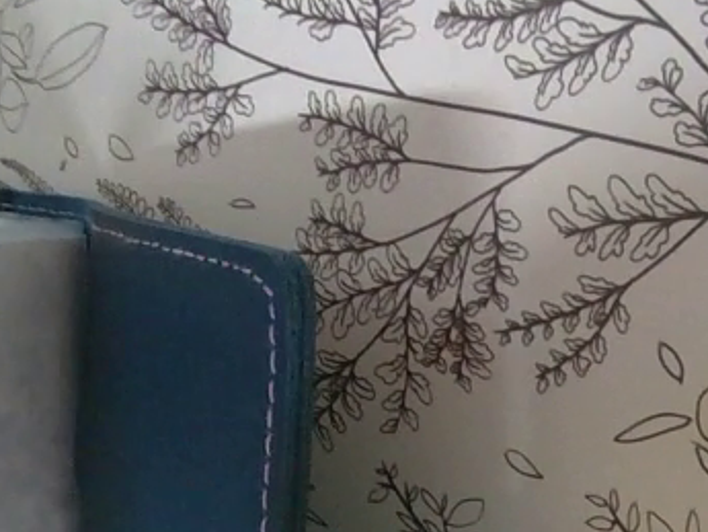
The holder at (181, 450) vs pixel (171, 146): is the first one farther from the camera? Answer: Nope
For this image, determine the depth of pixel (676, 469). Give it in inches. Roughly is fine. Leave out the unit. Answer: 3
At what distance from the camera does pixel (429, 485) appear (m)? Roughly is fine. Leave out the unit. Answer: 0.11
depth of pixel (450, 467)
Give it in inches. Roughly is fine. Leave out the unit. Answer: 4
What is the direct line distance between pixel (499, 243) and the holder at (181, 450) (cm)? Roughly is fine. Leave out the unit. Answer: 5
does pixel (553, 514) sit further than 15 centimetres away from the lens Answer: Nope
